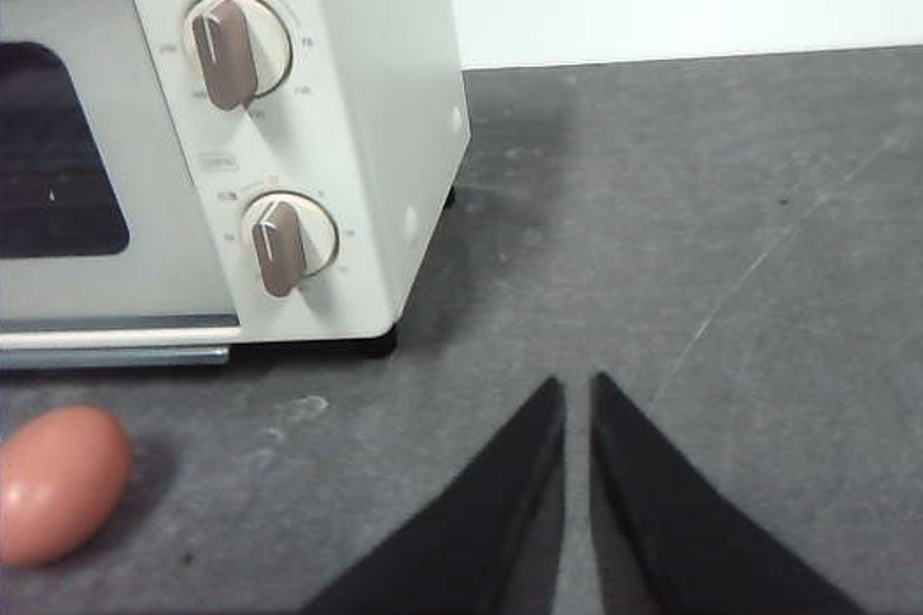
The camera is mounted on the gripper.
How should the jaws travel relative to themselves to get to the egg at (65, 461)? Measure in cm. 17.3 centimeters left, then 10.5 centimeters down, then 11.7 centimeters forward
